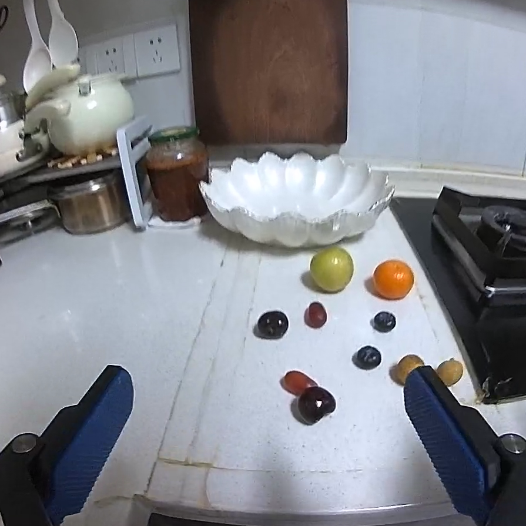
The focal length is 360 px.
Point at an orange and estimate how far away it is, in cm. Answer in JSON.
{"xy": [394, 279], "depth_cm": 36.4}
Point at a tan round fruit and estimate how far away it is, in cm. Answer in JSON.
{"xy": [453, 369], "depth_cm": 26.6}
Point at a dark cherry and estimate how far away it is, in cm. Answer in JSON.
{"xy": [316, 401], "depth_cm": 25.1}
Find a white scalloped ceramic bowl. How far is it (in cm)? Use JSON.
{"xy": [293, 202], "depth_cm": 60.2}
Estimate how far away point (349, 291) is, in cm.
39.7
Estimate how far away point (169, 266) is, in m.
0.46
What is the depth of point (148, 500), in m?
0.20
